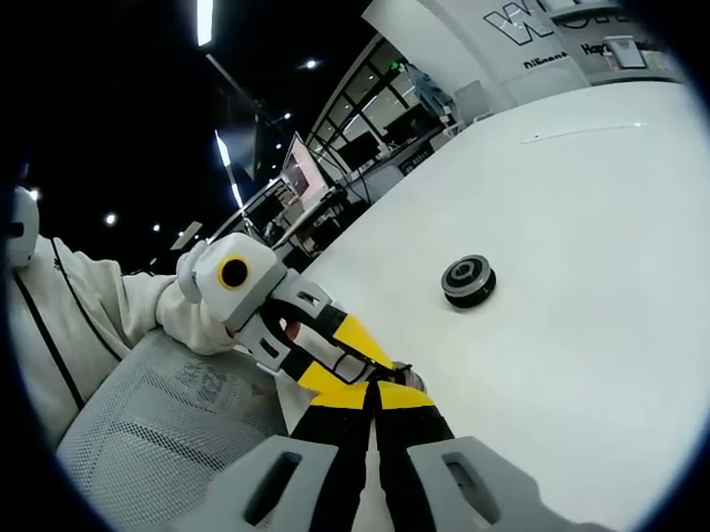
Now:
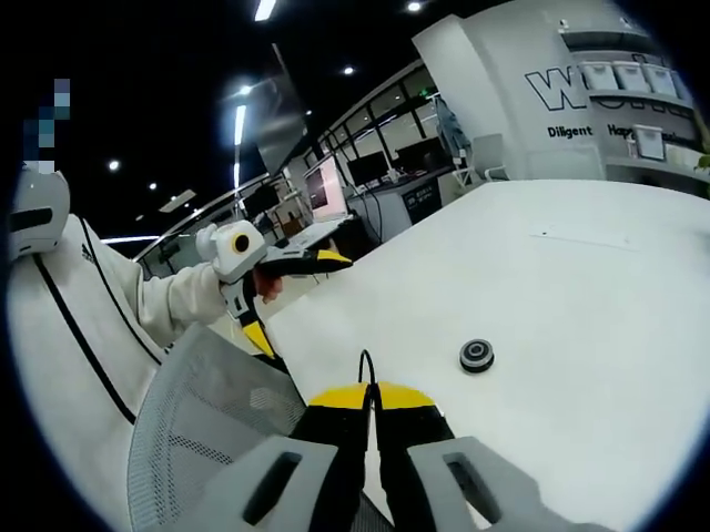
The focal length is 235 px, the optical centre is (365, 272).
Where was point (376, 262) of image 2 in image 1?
[364, 224]
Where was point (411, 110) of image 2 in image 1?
[386, 85]
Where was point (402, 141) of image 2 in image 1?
[387, 118]
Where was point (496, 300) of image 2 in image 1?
[490, 210]
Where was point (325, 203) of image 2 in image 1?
[307, 185]
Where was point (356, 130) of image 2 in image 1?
[341, 120]
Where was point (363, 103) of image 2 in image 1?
[338, 92]
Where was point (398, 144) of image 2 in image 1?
[385, 121]
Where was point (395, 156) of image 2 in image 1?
[384, 133]
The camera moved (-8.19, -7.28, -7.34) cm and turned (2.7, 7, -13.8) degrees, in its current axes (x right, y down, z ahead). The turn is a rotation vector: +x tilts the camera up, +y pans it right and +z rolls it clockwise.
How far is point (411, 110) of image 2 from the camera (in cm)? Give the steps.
In image 1: (386, 85)
Lens distortion: too large to triangulate
Depth: about 320.4 cm
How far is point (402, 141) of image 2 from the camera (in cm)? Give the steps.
In image 1: (387, 118)
Lens distortion: too large to triangulate
Depth: about 374.2 cm
